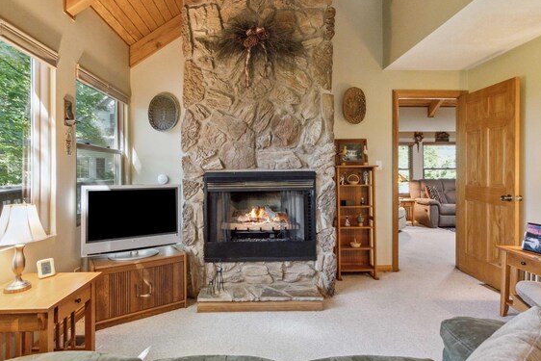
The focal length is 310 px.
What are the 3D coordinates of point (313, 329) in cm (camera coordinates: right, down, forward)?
(34, 119, 248)

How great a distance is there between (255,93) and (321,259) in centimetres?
182

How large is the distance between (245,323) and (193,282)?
0.78 m

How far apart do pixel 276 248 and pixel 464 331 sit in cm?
207

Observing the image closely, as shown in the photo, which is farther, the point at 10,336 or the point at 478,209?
the point at 478,209

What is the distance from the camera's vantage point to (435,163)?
352 inches

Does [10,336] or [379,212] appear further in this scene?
[379,212]

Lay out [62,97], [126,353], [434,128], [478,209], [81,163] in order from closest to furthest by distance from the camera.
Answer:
1. [126,353]
2. [62,97]
3. [81,163]
4. [478,209]
5. [434,128]

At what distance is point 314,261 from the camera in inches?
126

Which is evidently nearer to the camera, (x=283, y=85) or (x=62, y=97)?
(x=62, y=97)

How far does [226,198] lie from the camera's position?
324 cm

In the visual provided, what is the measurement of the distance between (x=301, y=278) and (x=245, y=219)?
83 cm

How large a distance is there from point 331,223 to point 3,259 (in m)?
2.66

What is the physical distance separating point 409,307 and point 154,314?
2.33 metres

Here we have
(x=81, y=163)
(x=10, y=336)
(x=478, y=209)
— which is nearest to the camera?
(x=10, y=336)

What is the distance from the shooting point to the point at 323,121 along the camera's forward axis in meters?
3.24

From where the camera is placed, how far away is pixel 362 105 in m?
3.95

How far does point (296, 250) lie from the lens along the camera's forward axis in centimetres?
317

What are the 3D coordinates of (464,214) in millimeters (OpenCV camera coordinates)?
(2384, 417, 3890)

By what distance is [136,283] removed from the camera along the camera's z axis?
2.65 metres

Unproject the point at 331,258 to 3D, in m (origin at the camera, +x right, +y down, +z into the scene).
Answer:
(0.62, 0.80, 3.19)

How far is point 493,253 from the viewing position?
343 cm

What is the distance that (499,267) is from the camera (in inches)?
131
